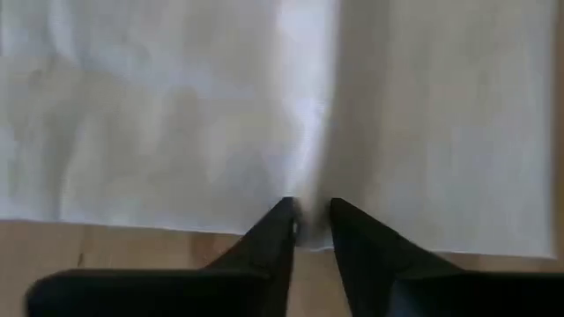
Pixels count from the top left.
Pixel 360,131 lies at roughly 122 millimeters from the camera.
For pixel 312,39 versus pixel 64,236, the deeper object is pixel 312,39.
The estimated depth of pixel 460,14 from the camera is 131 millimeters.
